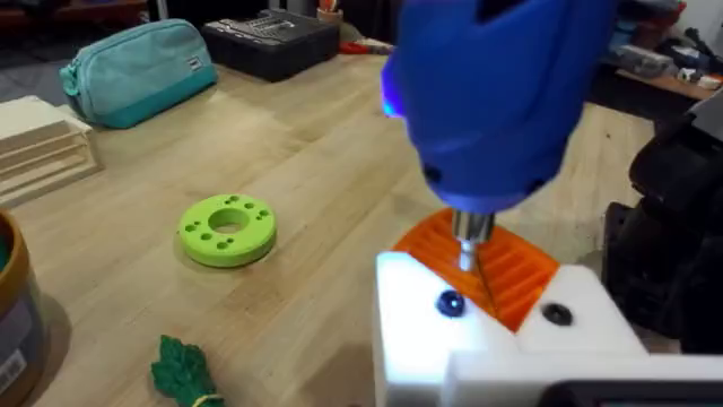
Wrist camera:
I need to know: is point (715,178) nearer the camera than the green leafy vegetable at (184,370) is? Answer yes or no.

no

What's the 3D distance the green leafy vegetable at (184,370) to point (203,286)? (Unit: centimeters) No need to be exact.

10 centimeters

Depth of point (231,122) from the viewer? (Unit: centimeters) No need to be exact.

58 centimeters

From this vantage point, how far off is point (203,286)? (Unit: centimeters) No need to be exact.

35 centimeters

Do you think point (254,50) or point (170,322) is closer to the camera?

point (170,322)

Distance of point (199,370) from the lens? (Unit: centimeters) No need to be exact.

27 centimeters

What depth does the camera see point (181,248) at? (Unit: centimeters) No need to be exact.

38 centimeters

